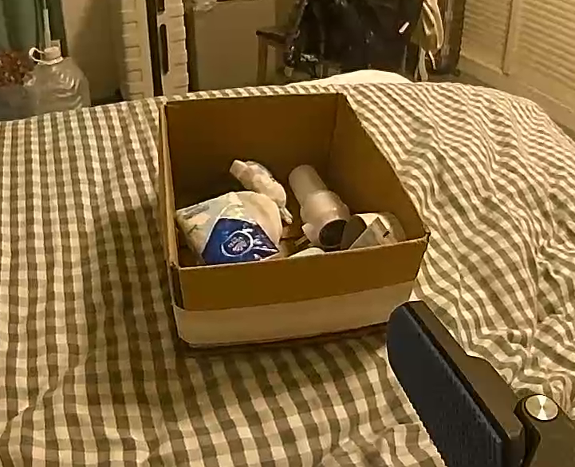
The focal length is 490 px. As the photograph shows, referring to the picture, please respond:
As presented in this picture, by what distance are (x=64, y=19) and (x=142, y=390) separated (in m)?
2.169

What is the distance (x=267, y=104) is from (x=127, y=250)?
0.646ft

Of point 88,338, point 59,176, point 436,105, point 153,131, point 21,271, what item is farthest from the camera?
point 436,105

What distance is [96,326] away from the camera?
387 mm

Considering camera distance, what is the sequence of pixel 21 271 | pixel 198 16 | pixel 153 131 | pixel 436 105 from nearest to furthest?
pixel 21 271 < pixel 153 131 < pixel 436 105 < pixel 198 16

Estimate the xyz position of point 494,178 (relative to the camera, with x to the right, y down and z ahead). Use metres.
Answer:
(0.268, -0.061, 0.588)

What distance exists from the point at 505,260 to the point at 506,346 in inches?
4.12

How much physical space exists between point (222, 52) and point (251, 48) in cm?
15.1

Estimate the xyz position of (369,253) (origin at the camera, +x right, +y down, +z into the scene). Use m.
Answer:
(0.056, 0.014, 0.330)

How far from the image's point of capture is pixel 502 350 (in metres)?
0.392

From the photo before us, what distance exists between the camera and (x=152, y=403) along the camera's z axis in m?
0.341

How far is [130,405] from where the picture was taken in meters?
0.333

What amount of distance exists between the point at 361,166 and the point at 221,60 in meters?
1.783

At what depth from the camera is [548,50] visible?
2217 mm

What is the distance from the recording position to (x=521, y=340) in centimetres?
41.1

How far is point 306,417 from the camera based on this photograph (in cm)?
34.0

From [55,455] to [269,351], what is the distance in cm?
17.9

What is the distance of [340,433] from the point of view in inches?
13.20

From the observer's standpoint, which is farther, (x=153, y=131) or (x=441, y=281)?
(x=153, y=131)

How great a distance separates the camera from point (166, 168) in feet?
1.222

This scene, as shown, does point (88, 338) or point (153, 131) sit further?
point (153, 131)

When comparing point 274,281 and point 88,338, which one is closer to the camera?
point 274,281

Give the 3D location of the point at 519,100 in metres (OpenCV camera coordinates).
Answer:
(0.426, -0.216, 0.790)
